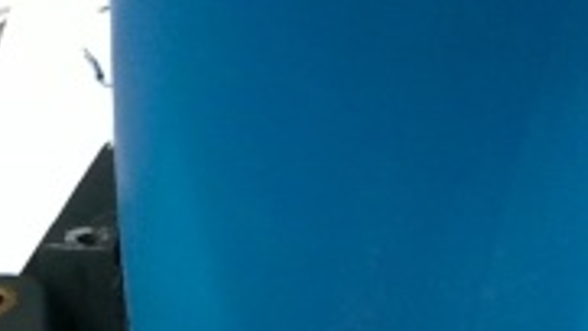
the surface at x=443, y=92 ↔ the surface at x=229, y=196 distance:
1.8 centimeters
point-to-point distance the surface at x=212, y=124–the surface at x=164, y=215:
1.2 centimeters
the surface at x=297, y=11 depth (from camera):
4.6 centimeters
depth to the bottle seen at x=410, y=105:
4.7 centimeters
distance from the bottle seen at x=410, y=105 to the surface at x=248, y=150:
1.2 centimeters
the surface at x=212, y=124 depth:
5.2 centimeters
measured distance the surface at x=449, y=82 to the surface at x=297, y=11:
1.1 centimeters
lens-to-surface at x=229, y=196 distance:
5.5 centimeters
